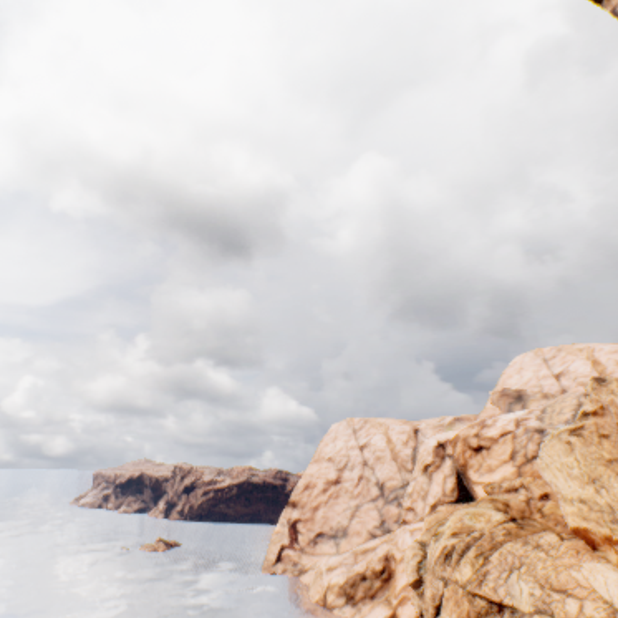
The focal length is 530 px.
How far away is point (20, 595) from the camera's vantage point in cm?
7448

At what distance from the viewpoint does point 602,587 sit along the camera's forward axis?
51541 millimetres

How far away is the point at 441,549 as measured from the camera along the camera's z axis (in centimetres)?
6171

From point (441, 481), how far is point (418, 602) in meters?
23.7

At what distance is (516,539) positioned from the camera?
60.1m

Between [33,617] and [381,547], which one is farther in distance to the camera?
[381,547]

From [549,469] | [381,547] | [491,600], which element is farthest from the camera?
[381,547]

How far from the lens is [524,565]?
5565 cm

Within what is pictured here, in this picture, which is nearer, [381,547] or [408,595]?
[408,595]

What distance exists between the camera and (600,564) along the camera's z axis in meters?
53.4

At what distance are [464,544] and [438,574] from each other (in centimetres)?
424

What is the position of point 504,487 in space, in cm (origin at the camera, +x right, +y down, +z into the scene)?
(2277, 2142, 6961)

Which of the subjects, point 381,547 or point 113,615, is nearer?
point 113,615

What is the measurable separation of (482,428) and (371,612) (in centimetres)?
2887

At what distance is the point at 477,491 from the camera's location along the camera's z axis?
252 feet

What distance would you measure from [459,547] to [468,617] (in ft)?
22.7

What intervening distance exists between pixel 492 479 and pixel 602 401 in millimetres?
27404

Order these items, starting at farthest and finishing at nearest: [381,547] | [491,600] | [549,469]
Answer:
[381,547] → [549,469] → [491,600]

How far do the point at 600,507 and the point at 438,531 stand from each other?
17534mm

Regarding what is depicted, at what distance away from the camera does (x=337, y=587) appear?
77505 mm

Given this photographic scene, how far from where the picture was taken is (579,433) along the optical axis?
186 ft

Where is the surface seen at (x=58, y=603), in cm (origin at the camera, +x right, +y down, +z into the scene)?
(-3536, 4077, 7173)

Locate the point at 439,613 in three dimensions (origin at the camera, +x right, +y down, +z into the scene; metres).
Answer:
(12.68, 31.21, 58.91)
